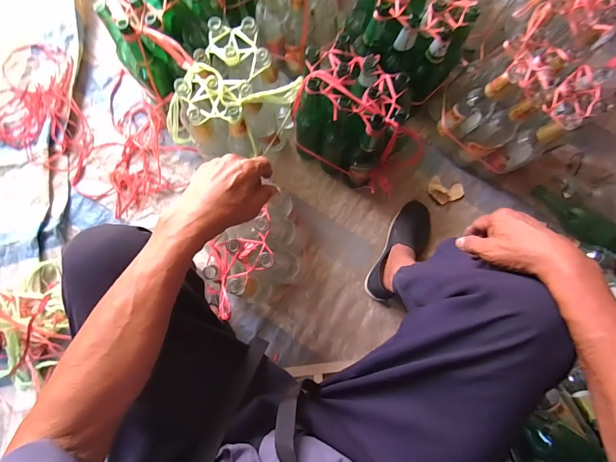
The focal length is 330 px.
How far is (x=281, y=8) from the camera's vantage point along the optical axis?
0.744 metres

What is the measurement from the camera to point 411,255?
73.2cm

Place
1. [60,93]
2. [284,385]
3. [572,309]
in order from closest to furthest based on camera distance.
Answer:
[572,309], [284,385], [60,93]

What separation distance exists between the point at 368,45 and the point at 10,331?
39.27 inches

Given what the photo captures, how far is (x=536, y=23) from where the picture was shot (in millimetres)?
626

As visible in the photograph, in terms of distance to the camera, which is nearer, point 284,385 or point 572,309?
point 572,309

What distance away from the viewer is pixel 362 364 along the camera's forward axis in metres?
0.462

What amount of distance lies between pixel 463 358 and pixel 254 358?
0.282m

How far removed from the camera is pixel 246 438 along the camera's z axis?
384mm

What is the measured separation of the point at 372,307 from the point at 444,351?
1.369 feet

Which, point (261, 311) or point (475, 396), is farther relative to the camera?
point (261, 311)

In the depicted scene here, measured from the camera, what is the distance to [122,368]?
0.296 m

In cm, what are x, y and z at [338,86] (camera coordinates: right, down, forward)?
(5.5, -25.9, 59.5)

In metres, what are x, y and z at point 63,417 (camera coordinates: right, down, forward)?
(-0.196, 0.150, 0.264)

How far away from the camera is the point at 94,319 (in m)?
0.308

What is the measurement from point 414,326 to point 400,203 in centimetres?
44.2

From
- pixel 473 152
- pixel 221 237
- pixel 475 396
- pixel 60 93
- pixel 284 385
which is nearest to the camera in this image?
pixel 475 396

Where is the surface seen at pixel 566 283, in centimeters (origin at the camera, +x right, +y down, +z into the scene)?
(25.7, 5.2, 32.6)

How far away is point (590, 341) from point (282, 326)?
59.7 centimetres

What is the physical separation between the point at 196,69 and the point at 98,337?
20.48 inches

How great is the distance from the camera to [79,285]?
35.1 centimetres

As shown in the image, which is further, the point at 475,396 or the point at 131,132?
the point at 131,132

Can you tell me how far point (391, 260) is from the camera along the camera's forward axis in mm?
748
